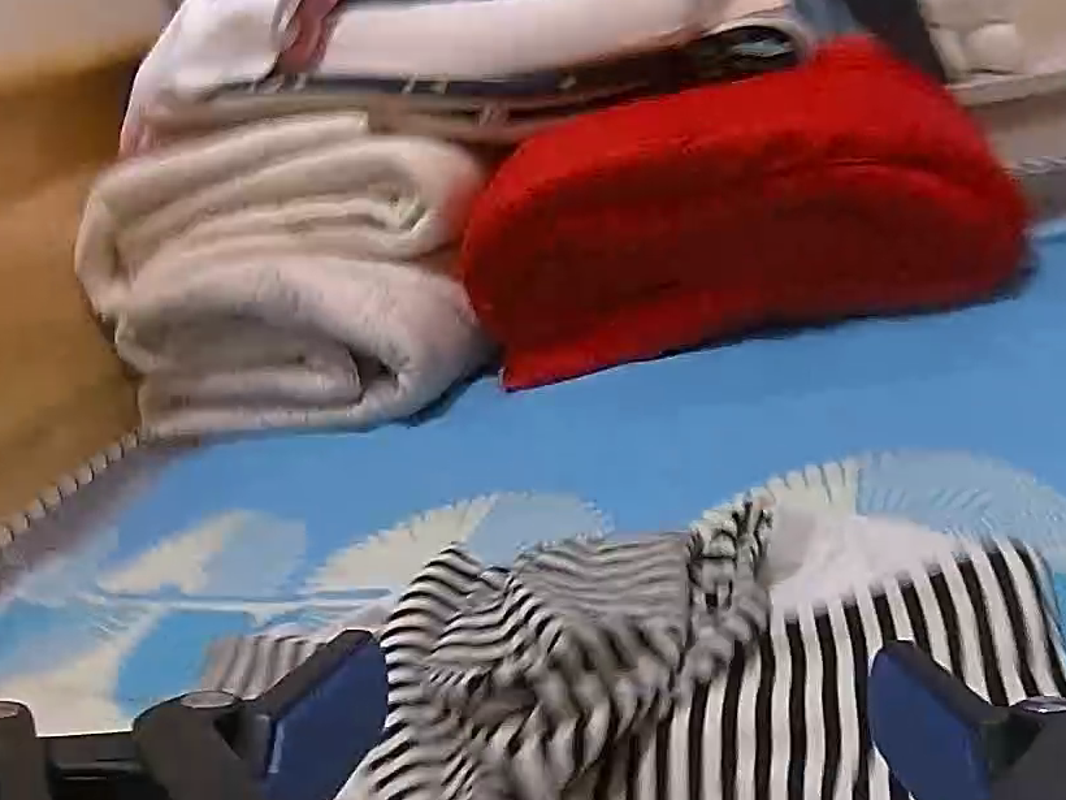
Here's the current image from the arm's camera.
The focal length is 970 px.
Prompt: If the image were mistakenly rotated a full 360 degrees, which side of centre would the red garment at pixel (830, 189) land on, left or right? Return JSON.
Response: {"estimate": "right"}

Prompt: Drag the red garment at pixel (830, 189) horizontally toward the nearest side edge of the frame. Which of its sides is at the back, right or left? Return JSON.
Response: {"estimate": "left"}

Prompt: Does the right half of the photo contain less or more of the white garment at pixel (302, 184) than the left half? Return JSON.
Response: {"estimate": "less"}

